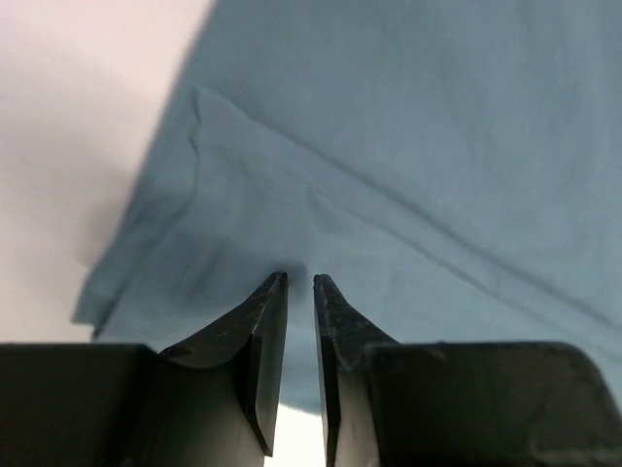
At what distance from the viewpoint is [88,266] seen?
0.548 ft

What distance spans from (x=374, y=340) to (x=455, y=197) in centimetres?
11.5

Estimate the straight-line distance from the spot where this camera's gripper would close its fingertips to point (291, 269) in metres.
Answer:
0.026

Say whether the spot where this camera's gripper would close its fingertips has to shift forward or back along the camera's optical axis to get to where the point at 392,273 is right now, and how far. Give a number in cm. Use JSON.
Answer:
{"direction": "forward", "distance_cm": 3.2}

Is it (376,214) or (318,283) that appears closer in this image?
(318,283)

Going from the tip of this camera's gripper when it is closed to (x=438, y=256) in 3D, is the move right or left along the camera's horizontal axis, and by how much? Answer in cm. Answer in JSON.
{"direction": "right", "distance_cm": 6.6}

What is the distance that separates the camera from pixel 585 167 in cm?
17.9

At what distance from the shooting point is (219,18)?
0.145 meters

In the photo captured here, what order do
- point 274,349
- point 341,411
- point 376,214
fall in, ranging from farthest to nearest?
point 376,214 > point 274,349 > point 341,411

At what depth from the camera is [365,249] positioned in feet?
0.576

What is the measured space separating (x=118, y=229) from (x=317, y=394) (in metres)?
0.124

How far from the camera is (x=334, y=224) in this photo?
0.171 meters

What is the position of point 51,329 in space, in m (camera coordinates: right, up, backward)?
(-0.121, -0.042, -0.173)

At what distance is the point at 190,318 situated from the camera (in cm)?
17.4

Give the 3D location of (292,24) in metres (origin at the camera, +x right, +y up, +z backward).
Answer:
(-0.009, 0.084, -0.149)

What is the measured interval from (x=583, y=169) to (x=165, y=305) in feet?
0.672

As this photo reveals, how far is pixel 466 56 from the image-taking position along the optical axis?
0.157 meters

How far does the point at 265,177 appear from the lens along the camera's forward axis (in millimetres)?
164

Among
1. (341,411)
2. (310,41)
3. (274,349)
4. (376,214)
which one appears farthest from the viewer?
(376,214)

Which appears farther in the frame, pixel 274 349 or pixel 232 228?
pixel 232 228

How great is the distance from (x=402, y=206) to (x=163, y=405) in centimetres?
14.6

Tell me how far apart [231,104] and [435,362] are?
14.5cm

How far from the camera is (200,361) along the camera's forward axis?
6.6cm

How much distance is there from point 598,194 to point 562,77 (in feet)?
0.197

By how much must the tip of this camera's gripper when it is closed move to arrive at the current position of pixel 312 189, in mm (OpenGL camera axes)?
(5, 38, -17)

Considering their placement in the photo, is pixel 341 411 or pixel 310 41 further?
pixel 310 41

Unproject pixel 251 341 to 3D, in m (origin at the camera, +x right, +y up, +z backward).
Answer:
(-0.014, -0.022, -0.083)
